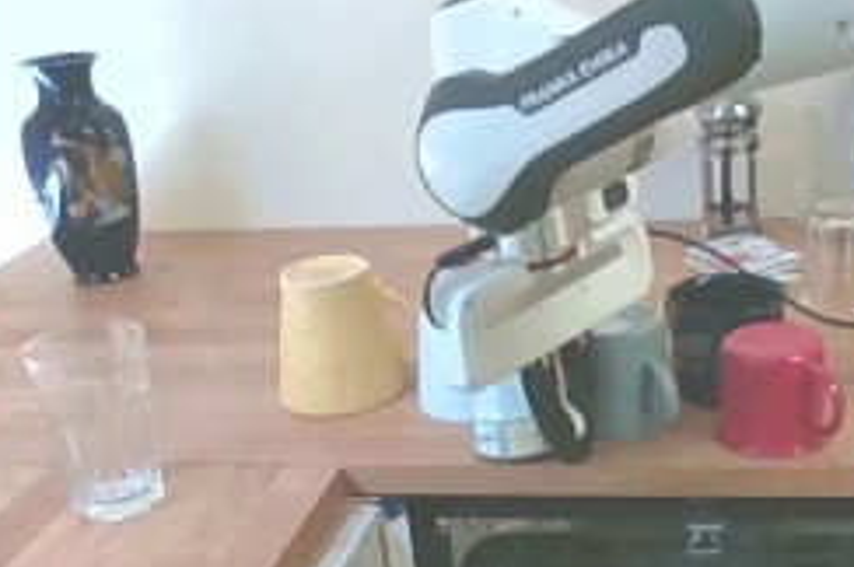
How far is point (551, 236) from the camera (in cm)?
95.2
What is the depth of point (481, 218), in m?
0.824
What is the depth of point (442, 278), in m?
0.938
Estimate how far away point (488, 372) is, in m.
0.961
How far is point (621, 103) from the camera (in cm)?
73.8
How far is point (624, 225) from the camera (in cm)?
102.7
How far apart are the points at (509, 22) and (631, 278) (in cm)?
23.6
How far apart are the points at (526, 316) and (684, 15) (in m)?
0.326
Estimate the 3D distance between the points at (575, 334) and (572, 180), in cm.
21.8
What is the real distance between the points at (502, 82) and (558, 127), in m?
0.046
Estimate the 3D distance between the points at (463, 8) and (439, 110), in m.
0.117
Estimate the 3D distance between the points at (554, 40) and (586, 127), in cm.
14.6
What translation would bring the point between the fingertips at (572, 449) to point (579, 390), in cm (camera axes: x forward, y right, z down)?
-2.1, 0.5, -4.5
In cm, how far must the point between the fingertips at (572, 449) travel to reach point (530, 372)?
8.0
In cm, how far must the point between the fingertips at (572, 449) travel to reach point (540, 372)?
8.2
